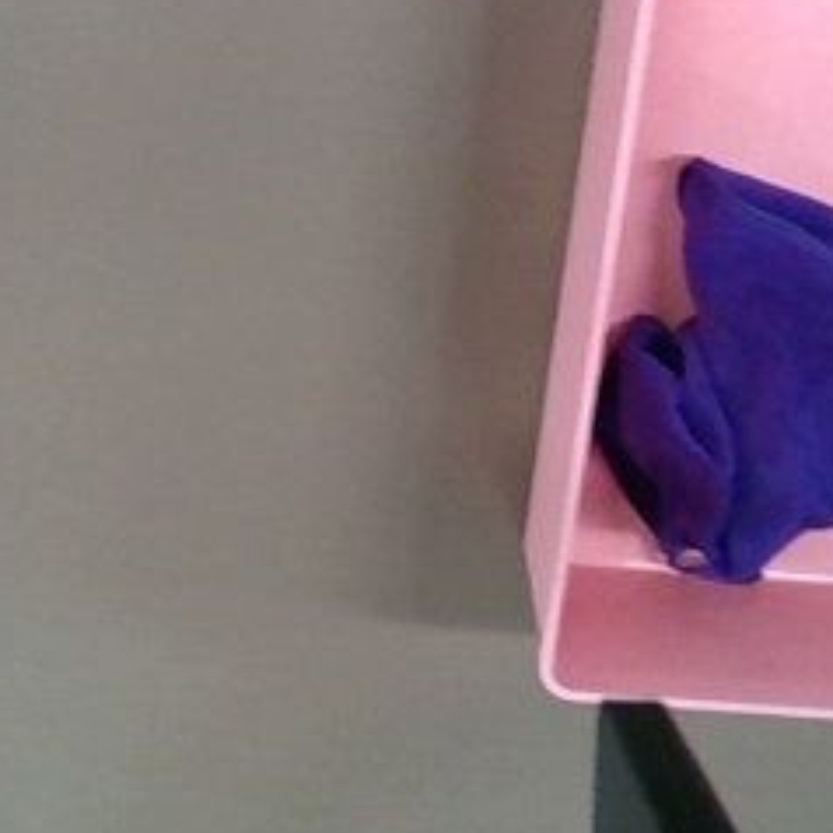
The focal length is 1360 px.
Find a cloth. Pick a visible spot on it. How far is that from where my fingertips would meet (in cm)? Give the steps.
Where the fingertips would meet: pixel (213, 729), depth ≈ 16.4 cm
Cloth: pixel (757, 372), depth ≈ 55.6 cm
Ahead = object depth − fingertip depth = 55.6 − 16.4 = 39.2 cm
Right of the fingertips ≈ 19.8 cm
Down from the fingertips ≈ -0.4 cm
Total distance = √(ahead² + right² + down²) = √(39.2² + 19.8² + (-0.4)²) = 43.9 cm
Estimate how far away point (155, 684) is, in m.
0.650
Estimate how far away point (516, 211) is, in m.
0.596
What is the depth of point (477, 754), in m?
0.661
